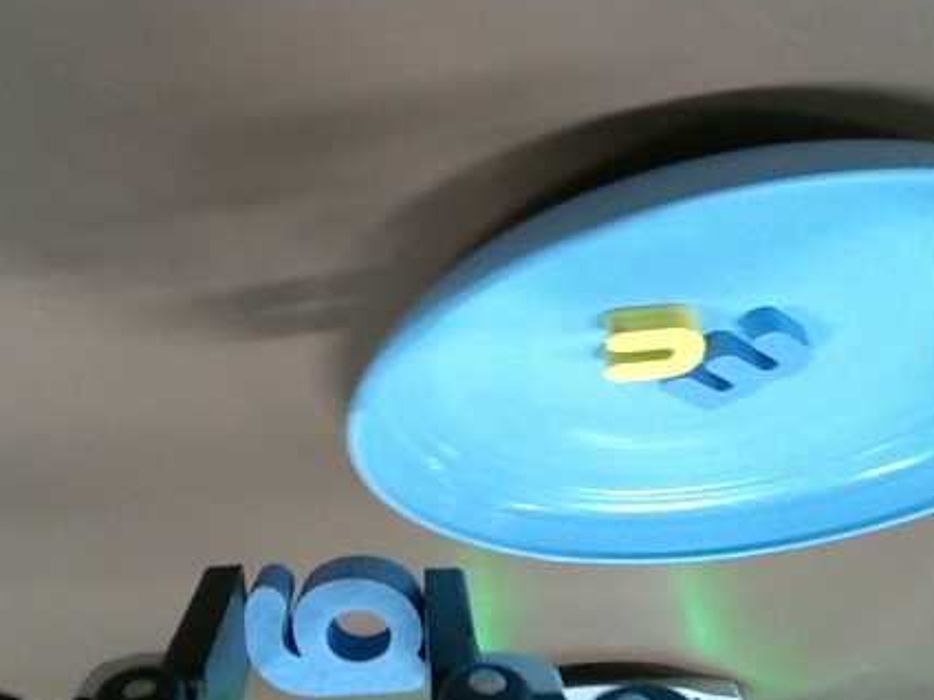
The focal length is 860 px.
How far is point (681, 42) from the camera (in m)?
0.152
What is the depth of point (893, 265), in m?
0.198
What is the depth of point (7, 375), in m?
0.245
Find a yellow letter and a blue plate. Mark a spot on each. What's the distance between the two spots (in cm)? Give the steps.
Yellow letter: pixel (653, 342), depth ≈ 21.2 cm
Blue plate: pixel (926, 269), depth ≈ 20.0 cm
Difference in the image plane ≈ 6.4 cm
Depth difference = 21.2 - 20.0 = 1.2 cm
Total distance = sqrt(difference in the image plane^2 + depth difference^2) = sqrt(6.4^2 + 1.2^2) = 6.5 cm
